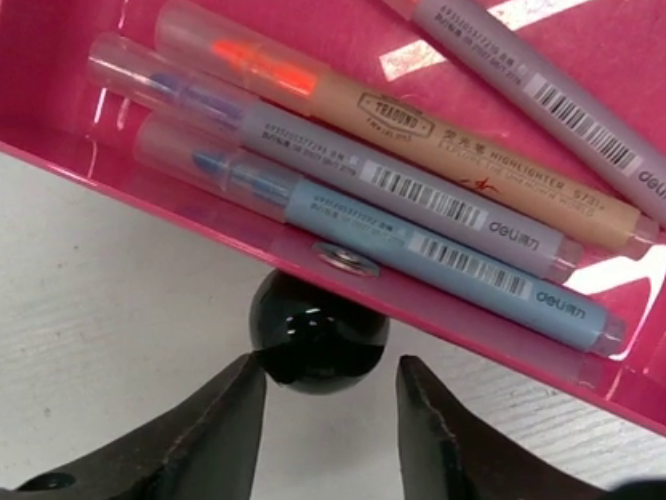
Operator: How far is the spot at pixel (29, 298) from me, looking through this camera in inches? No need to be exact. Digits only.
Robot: 9
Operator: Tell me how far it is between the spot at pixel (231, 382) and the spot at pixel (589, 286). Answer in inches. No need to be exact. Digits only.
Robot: 3
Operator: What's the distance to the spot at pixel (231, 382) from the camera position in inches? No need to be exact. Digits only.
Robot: 5
